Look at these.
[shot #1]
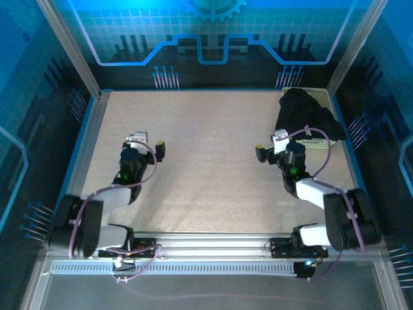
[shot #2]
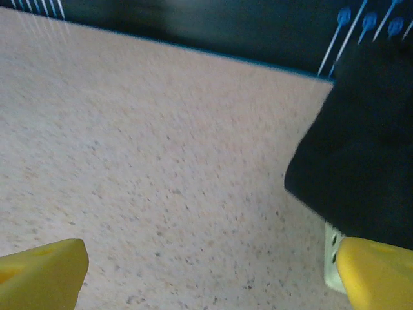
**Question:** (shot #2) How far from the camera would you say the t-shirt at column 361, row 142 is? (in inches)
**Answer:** 6.3 inches

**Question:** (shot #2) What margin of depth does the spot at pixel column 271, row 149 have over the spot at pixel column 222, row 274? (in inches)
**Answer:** 3.9 inches

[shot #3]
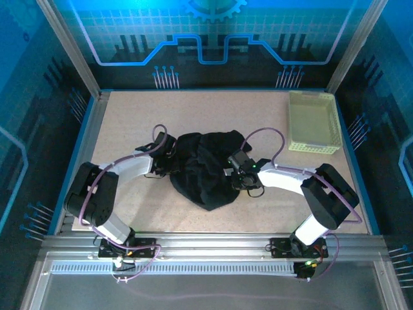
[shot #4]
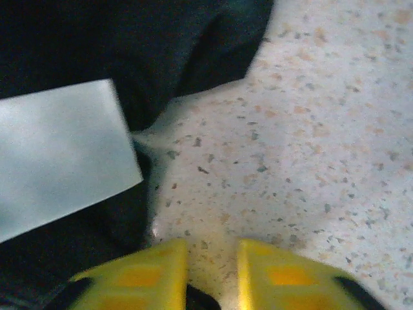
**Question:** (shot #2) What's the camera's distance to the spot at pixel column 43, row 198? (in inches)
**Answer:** 8.8 inches

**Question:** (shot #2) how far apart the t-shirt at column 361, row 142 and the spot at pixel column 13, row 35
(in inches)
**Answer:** 20.8 inches

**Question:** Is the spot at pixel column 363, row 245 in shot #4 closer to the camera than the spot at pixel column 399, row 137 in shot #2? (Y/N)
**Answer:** Y

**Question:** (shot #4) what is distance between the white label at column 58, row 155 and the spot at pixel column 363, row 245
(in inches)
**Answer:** 3.9 inches

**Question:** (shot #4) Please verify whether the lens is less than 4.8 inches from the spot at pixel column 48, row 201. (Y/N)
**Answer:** Y

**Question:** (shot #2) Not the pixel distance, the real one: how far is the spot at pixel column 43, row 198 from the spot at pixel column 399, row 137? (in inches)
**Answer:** 11.3 inches

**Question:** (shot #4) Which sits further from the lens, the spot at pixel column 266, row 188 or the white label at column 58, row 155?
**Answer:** The spot at pixel column 266, row 188

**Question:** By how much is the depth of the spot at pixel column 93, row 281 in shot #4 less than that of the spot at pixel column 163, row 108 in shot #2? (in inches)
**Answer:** 10.3 inches

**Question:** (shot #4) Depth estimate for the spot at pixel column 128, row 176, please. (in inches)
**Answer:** 2.8 inches

